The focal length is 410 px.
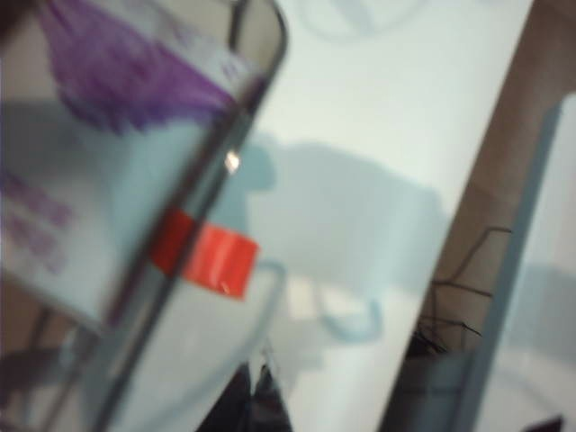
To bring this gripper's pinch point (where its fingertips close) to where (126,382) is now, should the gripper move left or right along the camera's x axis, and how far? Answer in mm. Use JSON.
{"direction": "left", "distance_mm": 71}

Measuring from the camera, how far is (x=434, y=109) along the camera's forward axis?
0.29 meters

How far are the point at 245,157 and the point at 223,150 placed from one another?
0.52 inches

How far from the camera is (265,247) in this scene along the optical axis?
0.23 m

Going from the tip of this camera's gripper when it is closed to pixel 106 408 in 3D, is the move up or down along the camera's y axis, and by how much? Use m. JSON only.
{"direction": "down", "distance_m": 0.051}

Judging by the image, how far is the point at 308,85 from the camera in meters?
0.27

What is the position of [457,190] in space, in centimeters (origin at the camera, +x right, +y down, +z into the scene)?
(11.0, -1.8, 27.8)

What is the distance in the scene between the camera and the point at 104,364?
0.641 ft

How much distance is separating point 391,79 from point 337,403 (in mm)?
215

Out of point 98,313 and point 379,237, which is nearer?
point 98,313

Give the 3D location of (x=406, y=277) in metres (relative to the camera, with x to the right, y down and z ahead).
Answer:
(0.067, 0.037, 0.249)

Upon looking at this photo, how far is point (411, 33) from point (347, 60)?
2.48 inches

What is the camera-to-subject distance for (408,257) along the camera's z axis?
0.25 meters

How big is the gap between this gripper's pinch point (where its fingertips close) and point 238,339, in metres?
0.12

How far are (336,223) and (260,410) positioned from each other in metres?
0.17

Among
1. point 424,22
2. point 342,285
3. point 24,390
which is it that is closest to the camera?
point 24,390

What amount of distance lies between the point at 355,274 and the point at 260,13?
0.18 metres

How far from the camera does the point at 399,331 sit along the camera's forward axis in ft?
0.79

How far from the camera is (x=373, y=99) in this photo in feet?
0.92

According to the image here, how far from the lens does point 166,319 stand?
20.8 centimetres

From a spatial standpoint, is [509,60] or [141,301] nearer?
[141,301]

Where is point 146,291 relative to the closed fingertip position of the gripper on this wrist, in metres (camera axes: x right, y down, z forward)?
(-0.067, 0.000, 0.114)

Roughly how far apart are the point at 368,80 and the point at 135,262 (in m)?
0.19

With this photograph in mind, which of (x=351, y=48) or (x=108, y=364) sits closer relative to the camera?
(x=108, y=364)

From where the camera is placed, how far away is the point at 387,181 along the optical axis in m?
0.27

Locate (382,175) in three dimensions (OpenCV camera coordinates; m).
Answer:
(0.056, -0.027, 0.266)

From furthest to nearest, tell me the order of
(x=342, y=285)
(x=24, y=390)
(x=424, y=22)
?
(x=424, y=22) > (x=342, y=285) > (x=24, y=390)
